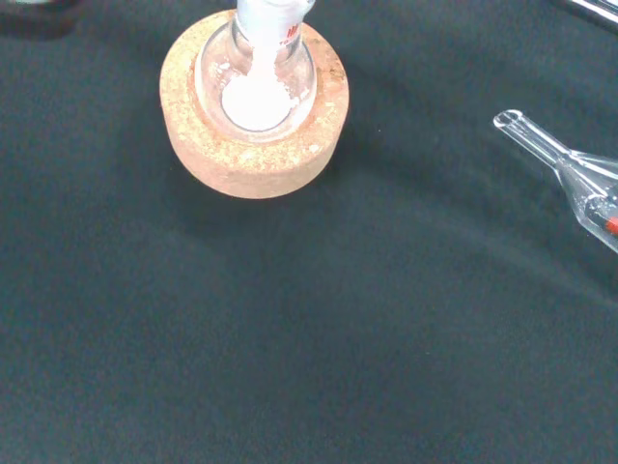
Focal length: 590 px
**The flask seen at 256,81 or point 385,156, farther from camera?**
Point 385,156

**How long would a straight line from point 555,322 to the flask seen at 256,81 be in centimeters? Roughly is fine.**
About 17 cm

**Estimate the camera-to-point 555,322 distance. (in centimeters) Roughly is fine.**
About 26 cm

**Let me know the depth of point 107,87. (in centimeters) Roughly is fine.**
About 27 cm

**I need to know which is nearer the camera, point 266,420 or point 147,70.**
Point 266,420

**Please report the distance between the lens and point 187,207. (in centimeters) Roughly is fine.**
About 26 cm

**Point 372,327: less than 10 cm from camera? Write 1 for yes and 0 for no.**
0

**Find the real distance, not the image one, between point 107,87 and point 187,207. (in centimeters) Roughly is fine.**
About 7 cm

